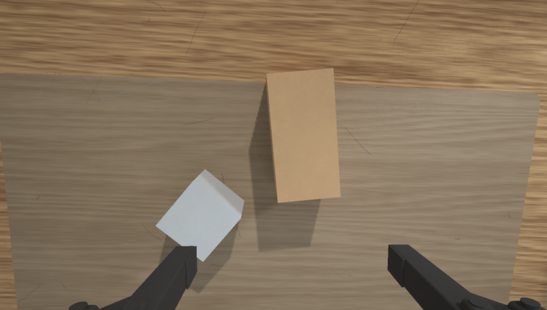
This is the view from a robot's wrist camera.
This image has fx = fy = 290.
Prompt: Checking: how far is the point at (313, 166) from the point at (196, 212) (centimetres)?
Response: about 7.6 centimetres

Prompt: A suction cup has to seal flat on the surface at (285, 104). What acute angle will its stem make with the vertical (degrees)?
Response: about 0°

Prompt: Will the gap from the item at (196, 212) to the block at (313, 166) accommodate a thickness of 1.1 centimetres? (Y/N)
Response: Y

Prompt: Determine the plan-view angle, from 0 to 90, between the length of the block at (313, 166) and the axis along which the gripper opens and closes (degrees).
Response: about 85°

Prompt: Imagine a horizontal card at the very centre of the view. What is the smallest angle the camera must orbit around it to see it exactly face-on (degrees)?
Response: about 9°

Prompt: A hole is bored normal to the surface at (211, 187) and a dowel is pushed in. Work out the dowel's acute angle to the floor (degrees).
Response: about 0°

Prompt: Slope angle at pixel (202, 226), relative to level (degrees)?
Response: about 0°

